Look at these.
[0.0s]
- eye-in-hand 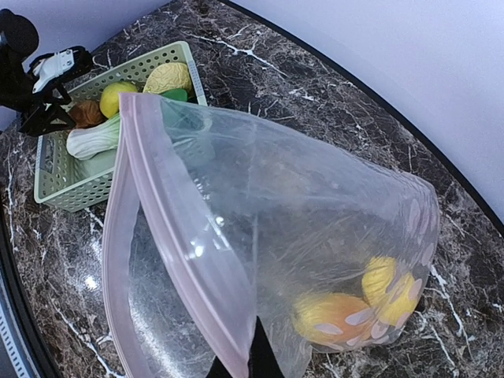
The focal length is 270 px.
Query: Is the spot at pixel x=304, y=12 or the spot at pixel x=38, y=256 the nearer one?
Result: the spot at pixel x=38, y=256
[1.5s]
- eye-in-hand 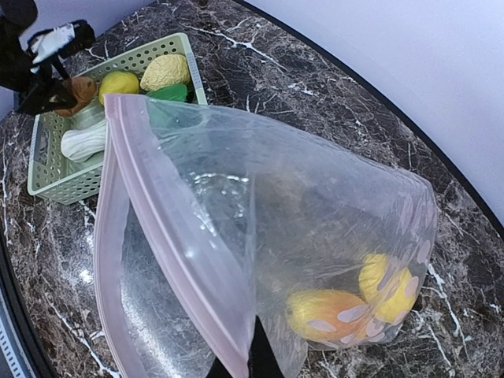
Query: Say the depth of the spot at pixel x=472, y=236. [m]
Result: approximately 0.306 m
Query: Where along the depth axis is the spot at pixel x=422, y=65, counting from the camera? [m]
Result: approximately 0.309 m
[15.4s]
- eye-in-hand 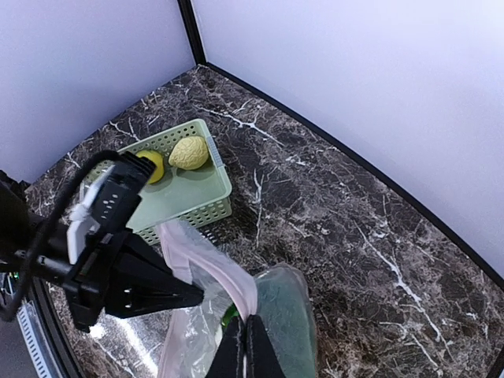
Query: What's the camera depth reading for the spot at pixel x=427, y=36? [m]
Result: approximately 0.279 m
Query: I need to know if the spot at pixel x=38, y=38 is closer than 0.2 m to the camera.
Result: no
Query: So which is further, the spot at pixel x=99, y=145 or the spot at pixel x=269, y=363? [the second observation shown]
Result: the spot at pixel x=99, y=145
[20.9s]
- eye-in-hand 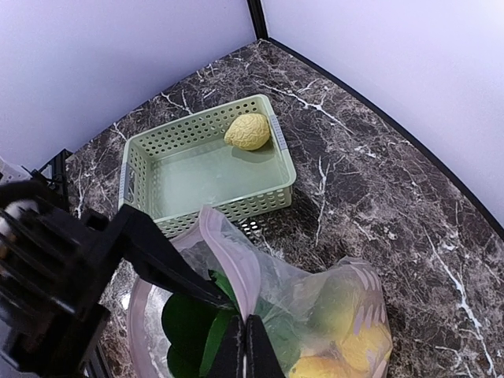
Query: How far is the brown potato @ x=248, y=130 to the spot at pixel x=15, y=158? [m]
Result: approximately 0.718 m
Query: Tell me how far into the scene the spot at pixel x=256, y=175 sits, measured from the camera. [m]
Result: approximately 0.493 m
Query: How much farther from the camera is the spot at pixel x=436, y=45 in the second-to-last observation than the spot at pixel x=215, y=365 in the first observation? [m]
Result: 0.214 m
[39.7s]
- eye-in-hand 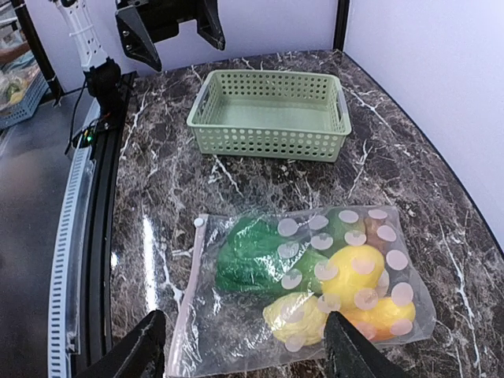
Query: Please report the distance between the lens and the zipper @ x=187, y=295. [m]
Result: approximately 0.366 m
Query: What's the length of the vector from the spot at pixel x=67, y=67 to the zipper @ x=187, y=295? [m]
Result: approximately 0.822 m
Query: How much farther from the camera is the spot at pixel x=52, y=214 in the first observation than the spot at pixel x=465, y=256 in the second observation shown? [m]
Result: 0.104 m
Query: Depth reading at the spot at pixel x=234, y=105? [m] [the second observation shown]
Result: approximately 0.419 m
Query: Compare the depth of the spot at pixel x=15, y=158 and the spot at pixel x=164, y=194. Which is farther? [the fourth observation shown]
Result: the spot at pixel x=15, y=158
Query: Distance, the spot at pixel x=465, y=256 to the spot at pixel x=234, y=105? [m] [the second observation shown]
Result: approximately 0.433 m
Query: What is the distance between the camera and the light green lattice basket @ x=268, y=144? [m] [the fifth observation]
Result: approximately 0.487 m
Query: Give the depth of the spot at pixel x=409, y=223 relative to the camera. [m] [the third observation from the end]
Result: approximately 0.454 m
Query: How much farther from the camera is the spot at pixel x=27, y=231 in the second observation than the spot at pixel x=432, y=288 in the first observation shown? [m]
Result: 0.086 m
